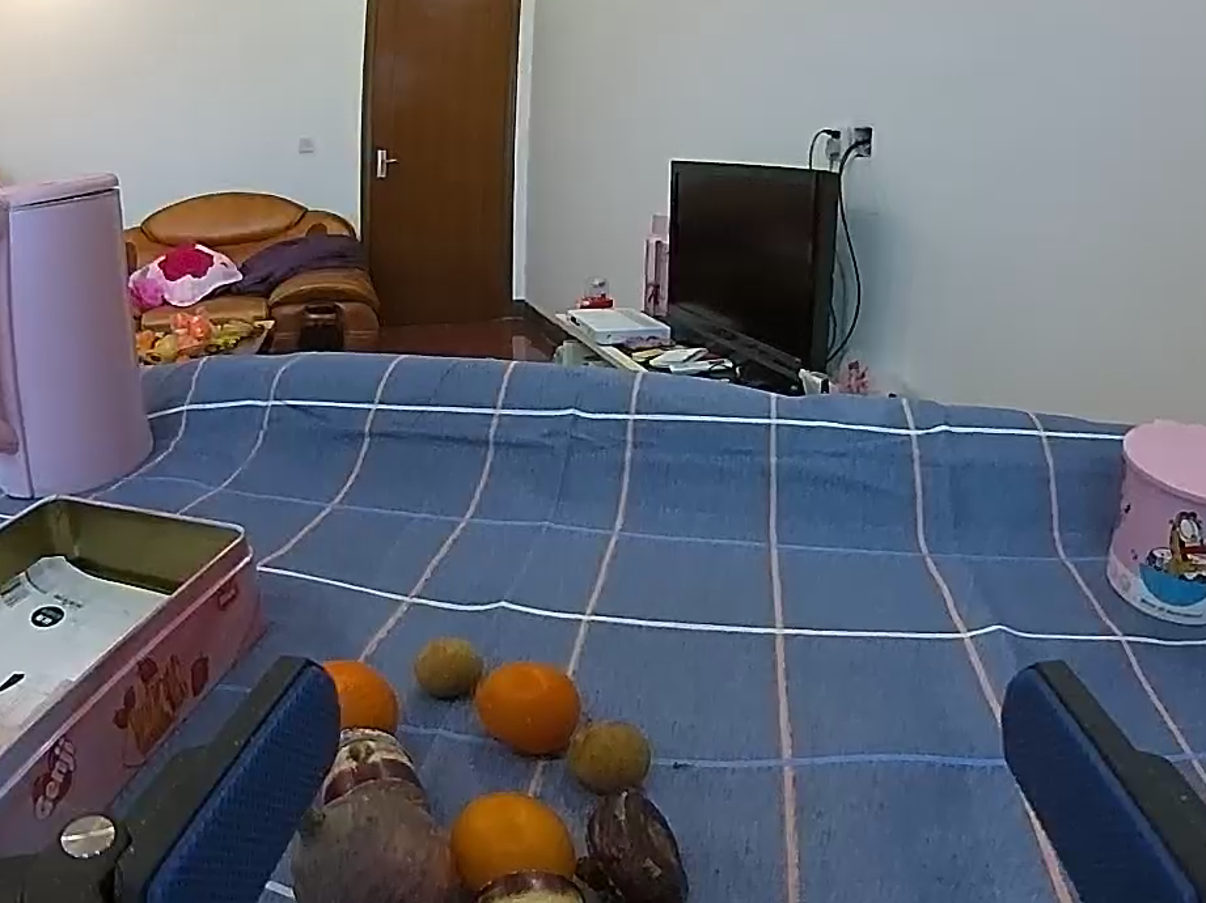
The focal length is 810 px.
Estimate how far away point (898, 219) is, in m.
1.626
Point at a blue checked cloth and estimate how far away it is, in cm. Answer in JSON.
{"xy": [807, 592], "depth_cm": 39.6}
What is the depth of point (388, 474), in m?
0.492
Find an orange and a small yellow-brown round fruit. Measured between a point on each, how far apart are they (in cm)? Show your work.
Orange: pixel (524, 704), depth ≈ 27.0 cm
Small yellow-brown round fruit: pixel (610, 757), depth ≈ 25.3 cm
Offset in the image plane ≈ 3.4 cm
Depth offset = 27.0 - 25.3 = 1.7 cm
Straight-line distance = √(offset in the image plane² + depth offset²) = √(3.4² + 1.7²) = 3.8 cm
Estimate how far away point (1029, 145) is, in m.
1.265
